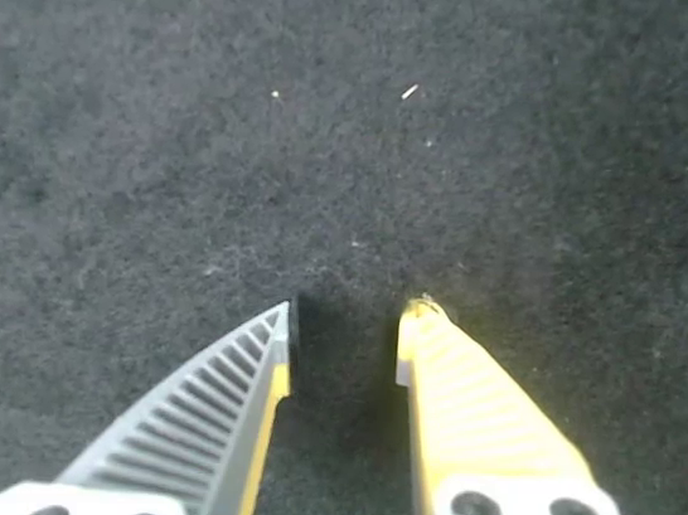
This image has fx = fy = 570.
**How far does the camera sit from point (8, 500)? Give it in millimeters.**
Maybe 70 mm.

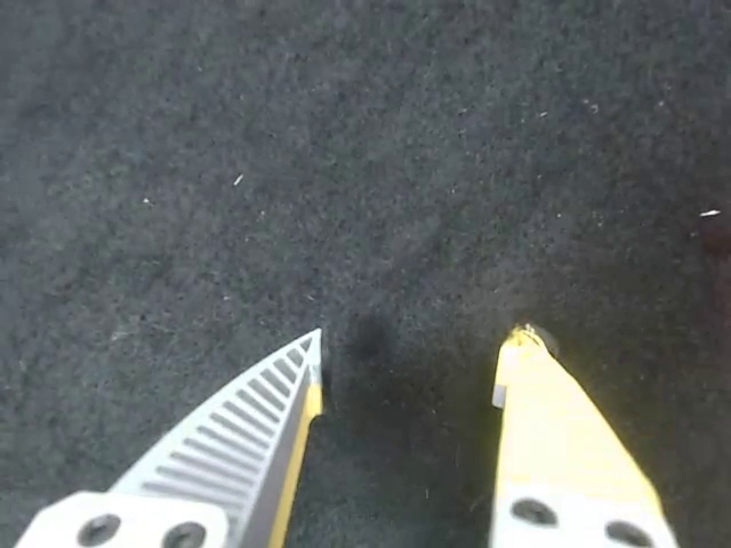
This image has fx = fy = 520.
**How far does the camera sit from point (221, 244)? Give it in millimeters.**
Maybe 133 mm.

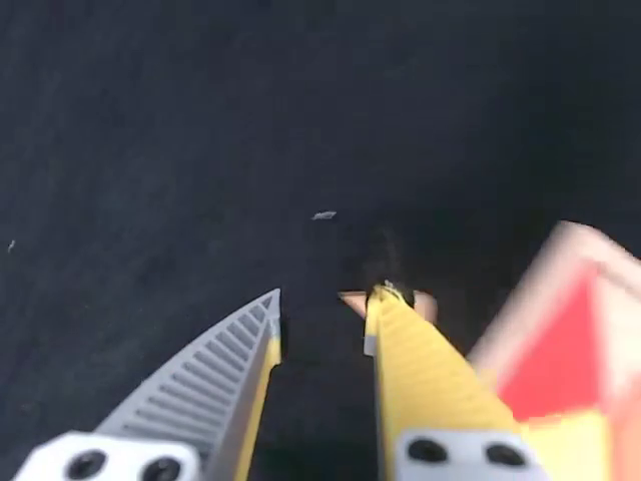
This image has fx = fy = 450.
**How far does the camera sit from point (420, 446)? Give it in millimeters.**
Maybe 75 mm.

